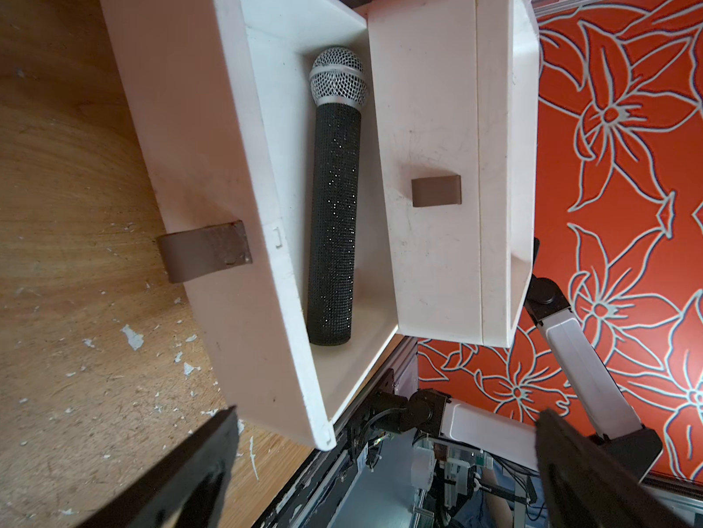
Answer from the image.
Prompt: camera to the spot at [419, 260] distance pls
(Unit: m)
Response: Estimated at 0.247 meters.

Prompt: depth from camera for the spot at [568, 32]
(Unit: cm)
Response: Approximately 57.7 centimeters.

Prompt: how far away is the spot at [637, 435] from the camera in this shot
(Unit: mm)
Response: Depth: 406 millimeters.

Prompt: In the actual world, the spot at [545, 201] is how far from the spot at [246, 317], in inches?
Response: Roughly 28.4 inches in a straight line.

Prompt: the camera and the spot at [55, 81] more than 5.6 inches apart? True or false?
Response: True

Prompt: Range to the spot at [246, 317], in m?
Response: The spot at [246, 317] sits about 0.172 meters away.

